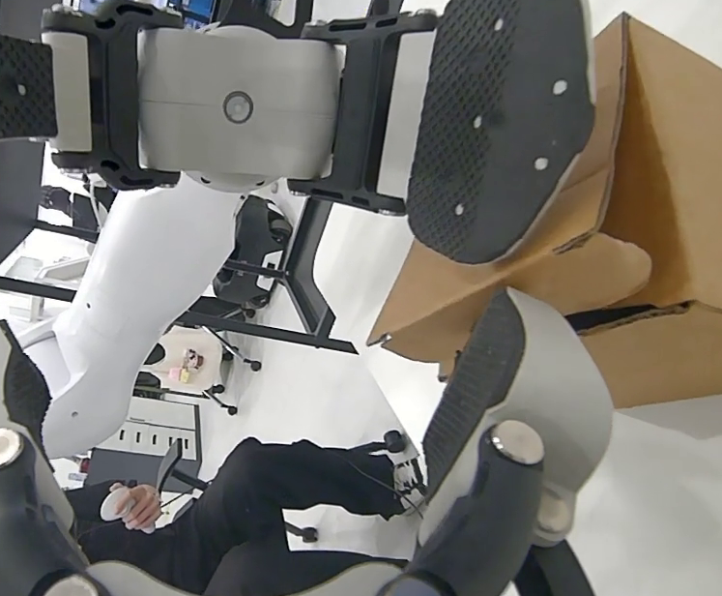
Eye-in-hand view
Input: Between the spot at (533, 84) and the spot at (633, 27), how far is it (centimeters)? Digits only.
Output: 4.8
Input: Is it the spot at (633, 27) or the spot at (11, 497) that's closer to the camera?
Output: spot at (11, 497)
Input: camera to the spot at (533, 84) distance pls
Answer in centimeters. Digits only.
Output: 9.2
